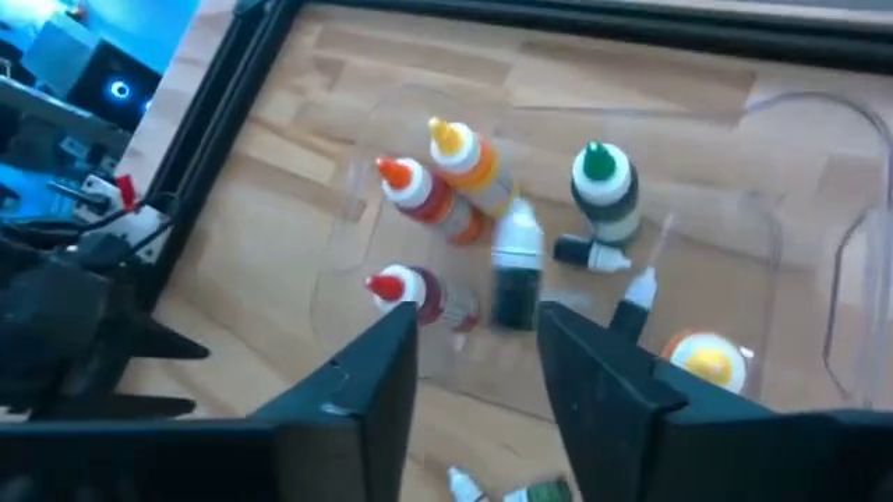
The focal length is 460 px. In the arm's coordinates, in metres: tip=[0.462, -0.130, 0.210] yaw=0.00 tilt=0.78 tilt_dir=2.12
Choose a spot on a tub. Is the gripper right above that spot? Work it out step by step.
Tub: at (837, 280)
Spot straight below the gripper: (615, 363)
Gap right in the picture ~ 0.124 m
Gap up in the picture ~ 0.043 m
Picture right, in the arm's axes = (cos(yaw), sin(yaw)) = (cos(0.00), sin(0.00)) = (1.000, 0.000)
Picture up, in the arm's axes = (-sin(yaw), cos(yaw)) = (0.000, 1.000)
Move = gap right * picture right + gap up * picture up = 0.124 * (1.000, 0.000) + 0.043 * (0.000, 1.000) = (0.124, 0.043) m
New position = tip + move = (0.462, -0.130) + (0.124, 0.043) = (0.586, -0.087) m
Length of the move = sqrt(0.124**2 + 0.043**2) = 0.131 m
Lined up (within 0.02 m)? 0.131 >= 0.02, so no
